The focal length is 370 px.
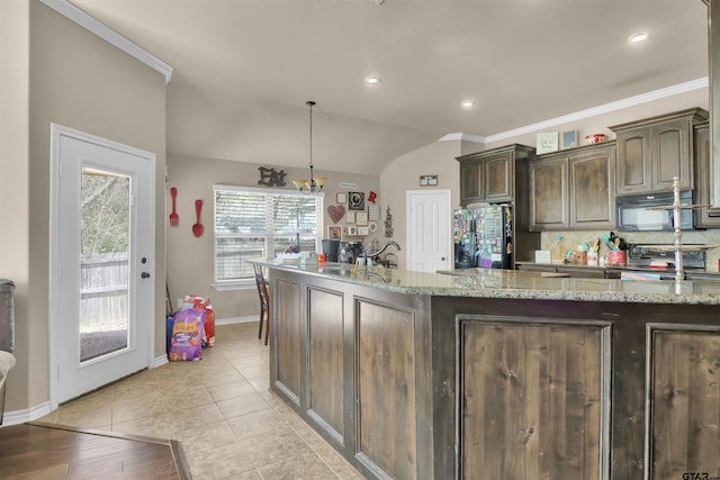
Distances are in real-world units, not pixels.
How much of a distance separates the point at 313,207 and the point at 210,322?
256cm

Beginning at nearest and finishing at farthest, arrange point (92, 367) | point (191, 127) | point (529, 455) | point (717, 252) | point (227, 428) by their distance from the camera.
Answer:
point (529, 455)
point (227, 428)
point (92, 367)
point (717, 252)
point (191, 127)

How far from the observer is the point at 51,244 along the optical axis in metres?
2.63

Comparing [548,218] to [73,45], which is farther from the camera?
[548,218]

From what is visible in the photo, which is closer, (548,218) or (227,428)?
(227,428)

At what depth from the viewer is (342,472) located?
6.40 feet

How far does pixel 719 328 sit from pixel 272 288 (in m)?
2.55

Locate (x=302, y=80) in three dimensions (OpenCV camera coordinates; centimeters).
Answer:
(-57, -157, 365)

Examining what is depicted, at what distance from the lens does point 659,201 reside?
364cm

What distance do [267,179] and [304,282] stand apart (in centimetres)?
360

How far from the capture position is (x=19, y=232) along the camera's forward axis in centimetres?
247

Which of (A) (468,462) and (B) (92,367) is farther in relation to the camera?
(B) (92,367)

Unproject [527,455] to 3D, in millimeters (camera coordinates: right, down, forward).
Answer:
(649, 840, 1445)

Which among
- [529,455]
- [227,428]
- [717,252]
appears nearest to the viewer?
[529,455]

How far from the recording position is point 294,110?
4.55 m

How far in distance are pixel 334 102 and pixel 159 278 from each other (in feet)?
8.67

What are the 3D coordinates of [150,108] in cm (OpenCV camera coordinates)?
(-195, -122, 345)

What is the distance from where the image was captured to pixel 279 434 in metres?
2.34

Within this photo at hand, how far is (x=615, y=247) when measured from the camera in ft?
13.6

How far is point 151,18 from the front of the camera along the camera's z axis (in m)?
2.70

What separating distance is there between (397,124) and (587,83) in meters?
2.23

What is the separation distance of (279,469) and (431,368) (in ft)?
3.69

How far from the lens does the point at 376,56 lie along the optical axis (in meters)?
3.16
